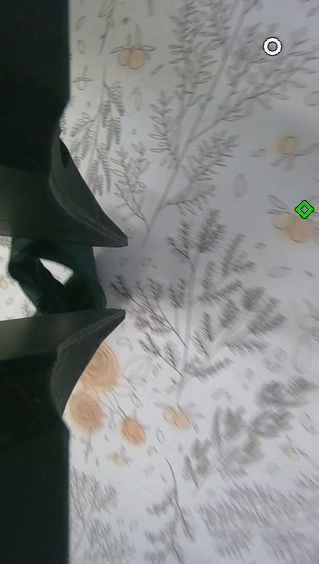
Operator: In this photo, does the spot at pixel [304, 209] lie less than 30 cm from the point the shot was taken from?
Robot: Yes.
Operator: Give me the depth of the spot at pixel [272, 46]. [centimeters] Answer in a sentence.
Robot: It's 13.7 cm away.
